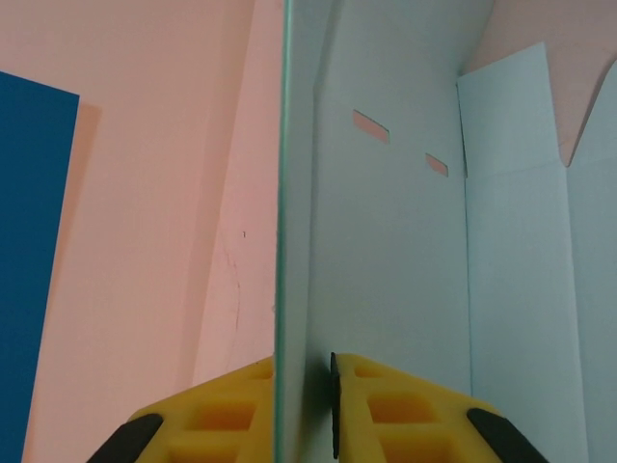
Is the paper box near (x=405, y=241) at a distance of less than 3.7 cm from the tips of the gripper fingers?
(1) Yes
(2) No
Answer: (2) No
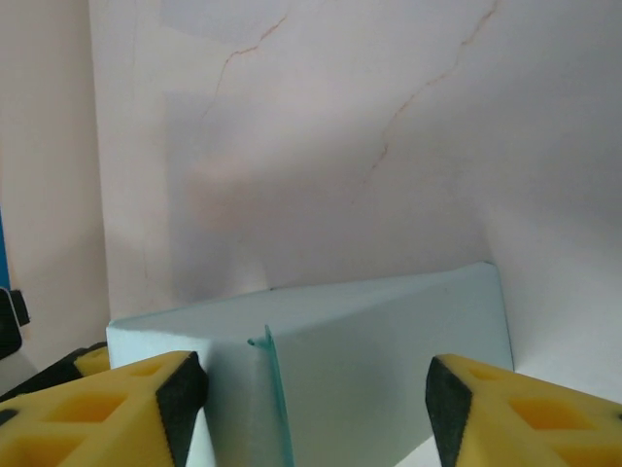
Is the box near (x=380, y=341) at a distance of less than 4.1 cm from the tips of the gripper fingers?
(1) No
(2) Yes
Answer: (2) Yes
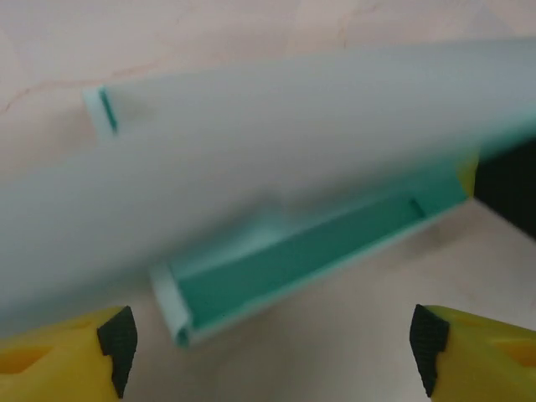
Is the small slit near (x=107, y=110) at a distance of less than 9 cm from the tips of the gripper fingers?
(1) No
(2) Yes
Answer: (1) No
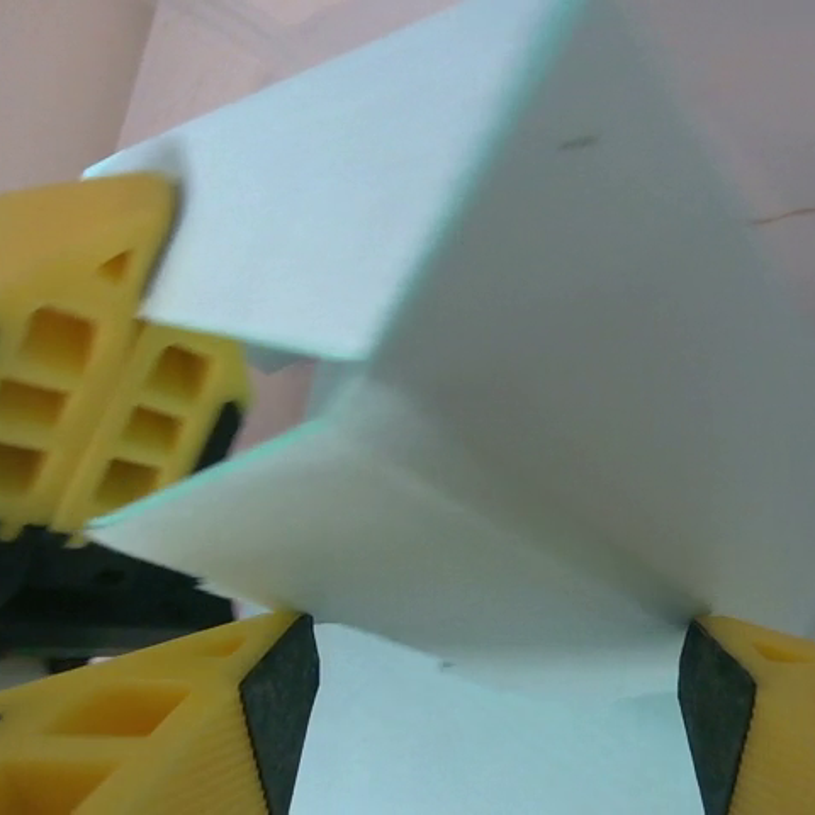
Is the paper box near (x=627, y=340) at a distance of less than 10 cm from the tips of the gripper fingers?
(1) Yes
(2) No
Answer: (1) Yes
